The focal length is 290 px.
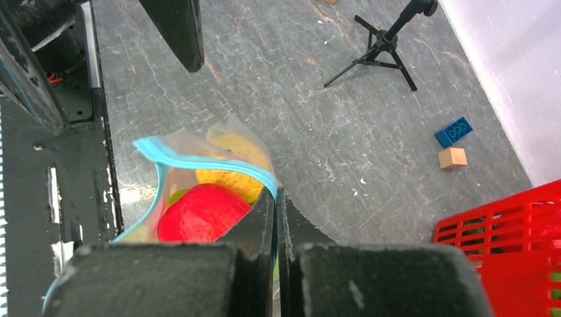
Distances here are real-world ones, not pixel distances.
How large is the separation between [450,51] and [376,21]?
0.179 metres

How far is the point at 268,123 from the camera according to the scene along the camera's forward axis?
1.486ft

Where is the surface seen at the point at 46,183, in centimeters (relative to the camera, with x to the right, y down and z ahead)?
(-28.9, 3.0, 35.2)

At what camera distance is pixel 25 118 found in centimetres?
36.8

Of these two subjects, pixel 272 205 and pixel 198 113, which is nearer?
pixel 272 205

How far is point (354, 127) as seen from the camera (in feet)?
1.602

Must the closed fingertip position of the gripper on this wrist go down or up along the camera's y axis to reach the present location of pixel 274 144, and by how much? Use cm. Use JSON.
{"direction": "up", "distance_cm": 3.9}

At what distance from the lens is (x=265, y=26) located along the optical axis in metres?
0.511

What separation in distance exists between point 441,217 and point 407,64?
0.985 feet

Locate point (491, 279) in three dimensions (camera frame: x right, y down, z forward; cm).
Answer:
(23.8, 13.4, 31.7)

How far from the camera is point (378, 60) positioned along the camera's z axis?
0.544 m

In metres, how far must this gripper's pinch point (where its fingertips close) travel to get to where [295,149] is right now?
0.303

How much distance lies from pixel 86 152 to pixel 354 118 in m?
0.409

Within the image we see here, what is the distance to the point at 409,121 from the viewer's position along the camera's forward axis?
52.0 cm

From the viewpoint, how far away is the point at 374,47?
0.480 m

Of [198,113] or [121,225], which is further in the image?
[198,113]

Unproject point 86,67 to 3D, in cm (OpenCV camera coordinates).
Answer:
(-27.3, -13.0, 40.2)

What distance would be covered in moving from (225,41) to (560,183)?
48.0 centimetres

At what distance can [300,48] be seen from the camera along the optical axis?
513 millimetres

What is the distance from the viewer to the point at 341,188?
44.8 cm

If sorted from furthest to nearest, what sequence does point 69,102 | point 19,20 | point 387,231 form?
point 387,231 → point 69,102 → point 19,20

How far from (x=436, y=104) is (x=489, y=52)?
0.188 m

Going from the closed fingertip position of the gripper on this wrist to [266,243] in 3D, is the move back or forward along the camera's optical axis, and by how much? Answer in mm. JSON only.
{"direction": "back", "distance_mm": 70}

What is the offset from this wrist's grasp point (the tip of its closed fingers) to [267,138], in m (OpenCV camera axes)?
(-0.016, -0.050, 0.295)

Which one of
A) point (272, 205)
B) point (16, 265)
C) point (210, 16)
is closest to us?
point (272, 205)

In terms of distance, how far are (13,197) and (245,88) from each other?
0.332 metres

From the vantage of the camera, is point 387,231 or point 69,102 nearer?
point 69,102
